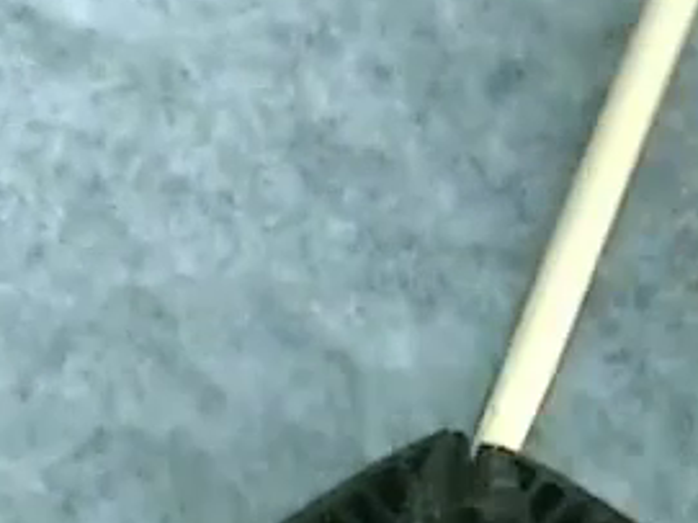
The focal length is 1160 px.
| direct distance the spot at pixel <498, 194>–the spot at pixel <253, 86> (cm) | 3.1 |
| real distance the spot at pixel <34, 508> to the spot at pixel <439, 418> (cm) | 4.4 |
| distance from the spot at pixel <400, 27> to the spot at pixel <6, 161> (cm) | 4.7 |
| the spot at pixel <439, 418> camera range (cm) | 12.6 |
| the spot at pixel <400, 27> observed depth (cm) | 13.6 |
